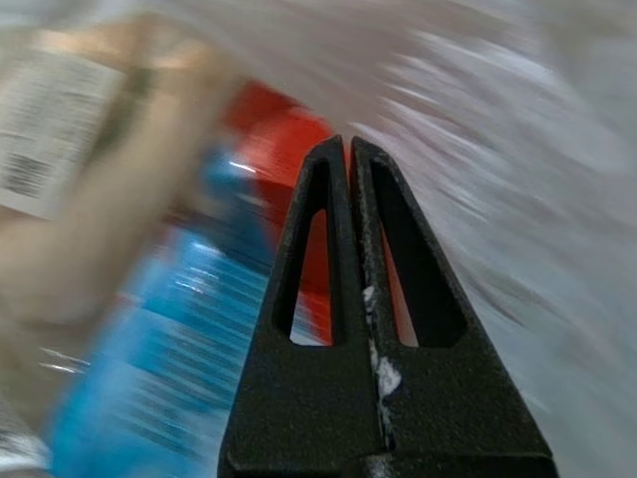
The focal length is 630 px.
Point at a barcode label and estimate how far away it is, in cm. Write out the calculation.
Location: (79, 146)
Opposite edges: (0, 204), (66, 55)
Apparent size = sqrt((66 - 0)**2 + (204 - 55)**2) = 163 px
True size ~ 6.1 cm
Distance from the camera = focal length * true size / apparent size = 630 * 6.1 / 163 = 23.6 cm
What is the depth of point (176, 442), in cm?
14.5
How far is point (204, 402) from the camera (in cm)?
14.8
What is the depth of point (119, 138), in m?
0.226
